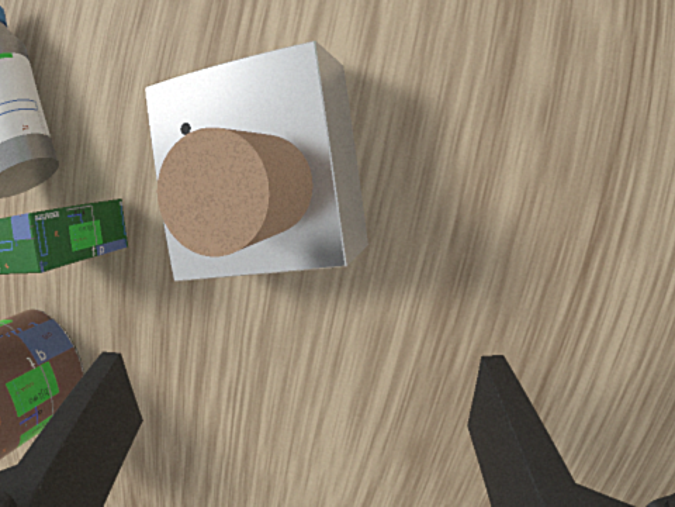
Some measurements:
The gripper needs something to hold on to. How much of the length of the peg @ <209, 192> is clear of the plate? 39 mm
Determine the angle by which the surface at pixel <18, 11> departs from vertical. 90 degrees
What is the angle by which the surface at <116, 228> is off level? 90 degrees
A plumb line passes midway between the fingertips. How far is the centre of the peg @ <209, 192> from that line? 53 mm
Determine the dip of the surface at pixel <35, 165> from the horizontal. 89 degrees
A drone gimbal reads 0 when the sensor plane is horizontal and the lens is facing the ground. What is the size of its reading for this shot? 18 degrees
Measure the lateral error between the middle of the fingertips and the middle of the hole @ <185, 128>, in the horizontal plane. 91 mm
